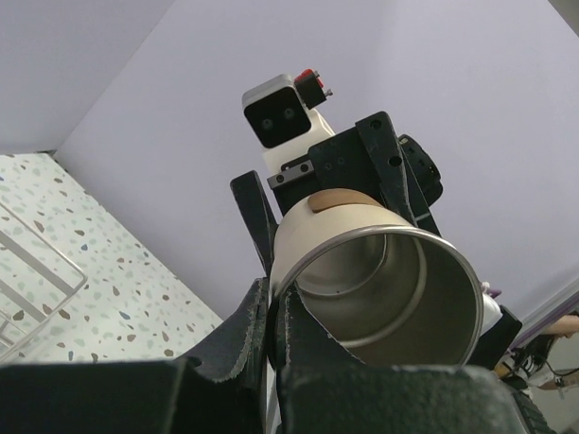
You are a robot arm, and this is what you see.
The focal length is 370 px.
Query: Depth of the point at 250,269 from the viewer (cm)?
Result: 87.2
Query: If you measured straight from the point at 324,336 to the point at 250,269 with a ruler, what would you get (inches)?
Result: 31.4
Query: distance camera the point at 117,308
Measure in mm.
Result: 631
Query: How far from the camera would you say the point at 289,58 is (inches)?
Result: 30.2
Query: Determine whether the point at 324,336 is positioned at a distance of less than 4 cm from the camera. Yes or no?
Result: no
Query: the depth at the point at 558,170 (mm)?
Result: 736
